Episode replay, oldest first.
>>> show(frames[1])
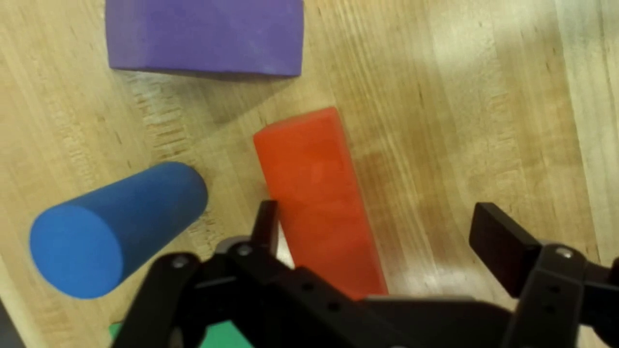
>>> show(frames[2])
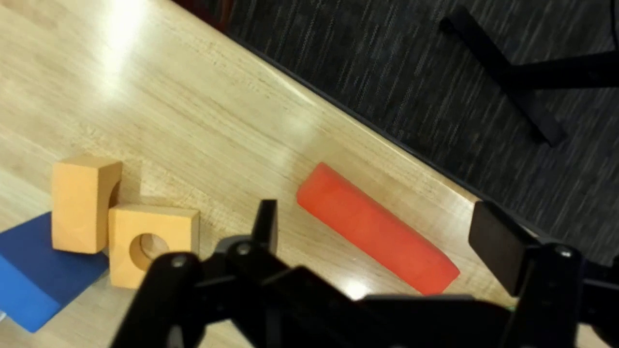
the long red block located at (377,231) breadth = 1.7 in
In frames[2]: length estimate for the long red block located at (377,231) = 6.1 in
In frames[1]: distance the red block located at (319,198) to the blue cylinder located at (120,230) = 3.1 in
